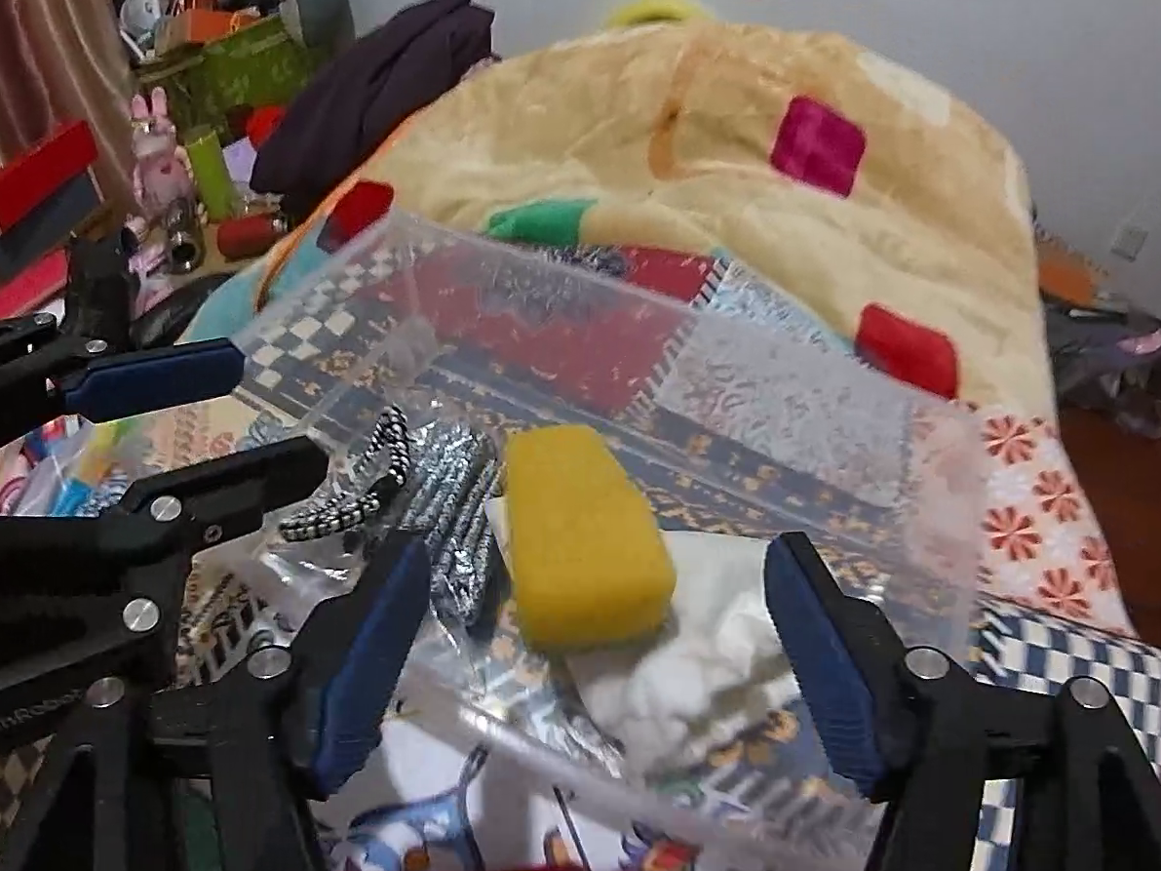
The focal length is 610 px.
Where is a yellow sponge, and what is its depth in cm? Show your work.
Pixel: (591, 565)
Opposite edges: (508, 546), (656, 524)
Apparent size = sqrt((656 - 508)**2 + (546 - 524)**2) = 150 px
Actual size ~ 3.6 cm
Depth = focal length * actual size / apparent size = 610 * 3.6 / 150 = 14.6 cm
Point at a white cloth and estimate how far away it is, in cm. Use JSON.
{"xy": [672, 696], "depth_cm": 14.2}
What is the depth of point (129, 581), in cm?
8.2
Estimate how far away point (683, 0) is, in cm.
113.3
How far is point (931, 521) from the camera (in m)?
0.248
